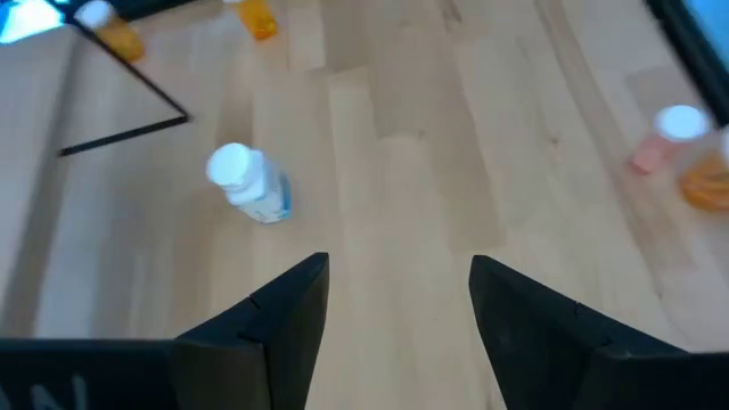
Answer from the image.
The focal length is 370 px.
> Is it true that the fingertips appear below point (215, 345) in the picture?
no
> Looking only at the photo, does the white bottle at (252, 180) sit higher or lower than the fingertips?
higher
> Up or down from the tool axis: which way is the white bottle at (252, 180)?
down
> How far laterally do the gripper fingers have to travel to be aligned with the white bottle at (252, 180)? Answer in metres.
left 0.108
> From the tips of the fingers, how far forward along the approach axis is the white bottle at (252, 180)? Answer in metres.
0.201
